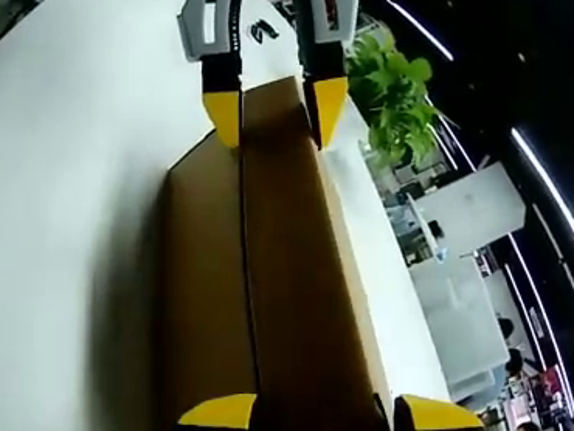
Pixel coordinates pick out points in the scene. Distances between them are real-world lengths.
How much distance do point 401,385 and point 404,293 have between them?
1.200ft

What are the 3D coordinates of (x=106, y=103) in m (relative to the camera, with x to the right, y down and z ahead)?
(-0.161, -0.103, 0.248)

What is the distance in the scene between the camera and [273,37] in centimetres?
99.8

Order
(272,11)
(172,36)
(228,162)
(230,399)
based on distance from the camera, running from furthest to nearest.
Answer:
(272,11) > (172,36) > (228,162) > (230,399)

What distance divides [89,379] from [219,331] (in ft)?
0.27

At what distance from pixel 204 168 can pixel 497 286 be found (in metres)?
5.62

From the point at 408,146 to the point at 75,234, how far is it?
743mm

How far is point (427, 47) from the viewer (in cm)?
450.2

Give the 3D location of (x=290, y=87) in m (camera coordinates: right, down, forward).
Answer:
(0.001, -0.094, 0.227)

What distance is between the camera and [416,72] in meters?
0.67

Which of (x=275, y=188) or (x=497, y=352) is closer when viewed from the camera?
(x=275, y=188)

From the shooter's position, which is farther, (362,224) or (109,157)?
(362,224)

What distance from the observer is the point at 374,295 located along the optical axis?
0.61m

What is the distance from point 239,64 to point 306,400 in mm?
168

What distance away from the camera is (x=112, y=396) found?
14.5cm

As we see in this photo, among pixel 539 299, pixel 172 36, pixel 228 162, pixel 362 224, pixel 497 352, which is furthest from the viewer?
pixel 539 299

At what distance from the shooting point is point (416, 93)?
0.71 meters

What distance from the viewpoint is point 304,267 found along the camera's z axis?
13.4 cm

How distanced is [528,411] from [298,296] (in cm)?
354.5

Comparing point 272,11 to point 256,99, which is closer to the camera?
point 256,99

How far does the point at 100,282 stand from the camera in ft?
0.58

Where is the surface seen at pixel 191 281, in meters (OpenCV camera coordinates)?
(-0.058, 0.038, 0.189)

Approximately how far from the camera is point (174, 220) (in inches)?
9.36
